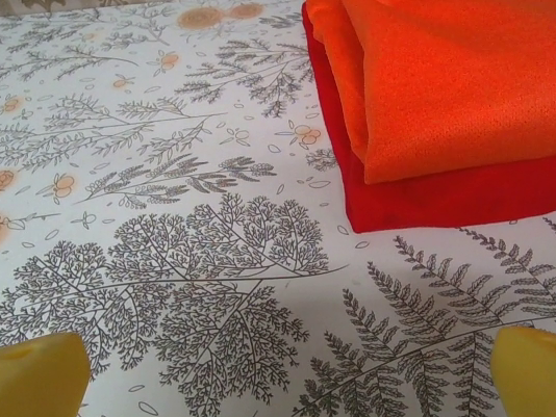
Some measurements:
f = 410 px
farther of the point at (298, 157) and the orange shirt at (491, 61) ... point at (298, 157)
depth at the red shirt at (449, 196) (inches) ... 7.3
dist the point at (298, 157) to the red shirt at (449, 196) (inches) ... 3.4
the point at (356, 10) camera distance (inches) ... 7.7
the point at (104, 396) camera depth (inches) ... 6.3
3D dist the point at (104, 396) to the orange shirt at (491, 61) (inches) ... 8.0
